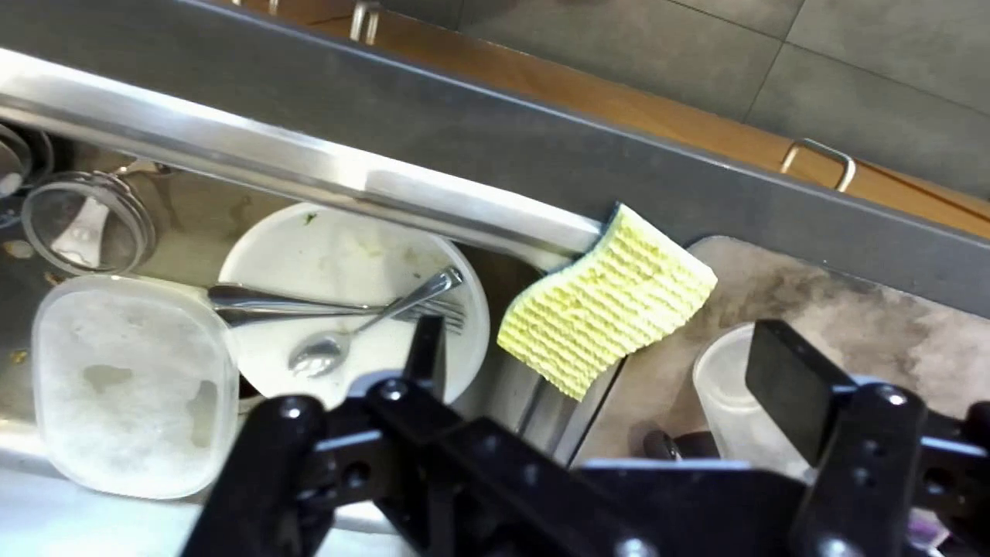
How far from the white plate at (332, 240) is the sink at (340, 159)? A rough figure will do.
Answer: Estimated: 16 centimeters.
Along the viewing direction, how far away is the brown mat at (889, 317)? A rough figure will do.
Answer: That's 34 centimeters.
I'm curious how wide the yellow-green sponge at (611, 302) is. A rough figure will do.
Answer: Around 7 centimeters across.
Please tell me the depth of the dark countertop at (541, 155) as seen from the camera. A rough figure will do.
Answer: That's 30 centimeters.
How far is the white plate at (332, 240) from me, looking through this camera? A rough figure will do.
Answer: Maybe 44 centimeters.
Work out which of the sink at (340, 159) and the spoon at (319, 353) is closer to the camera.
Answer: Looks like the sink.
